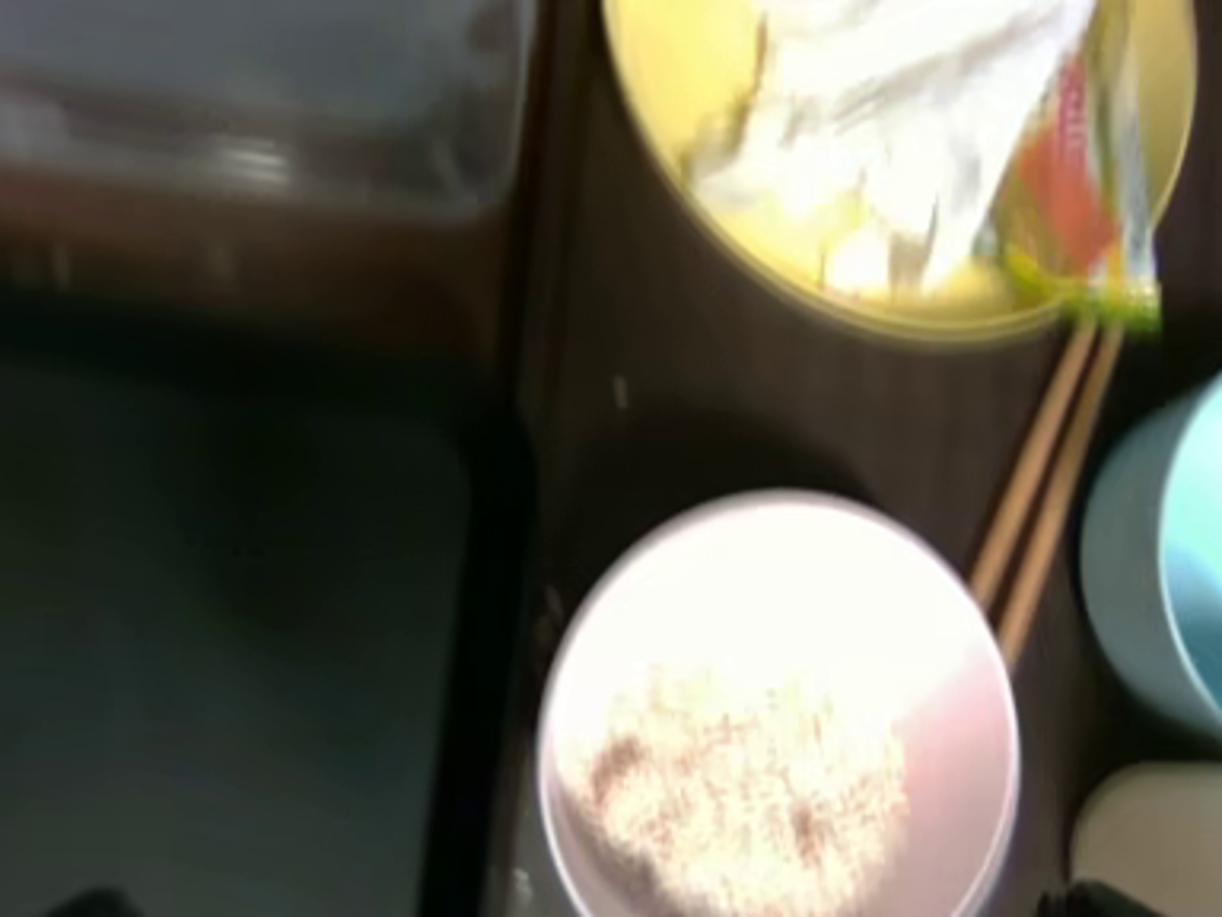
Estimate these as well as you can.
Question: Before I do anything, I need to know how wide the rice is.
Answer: Around 8.0cm, I'd say.

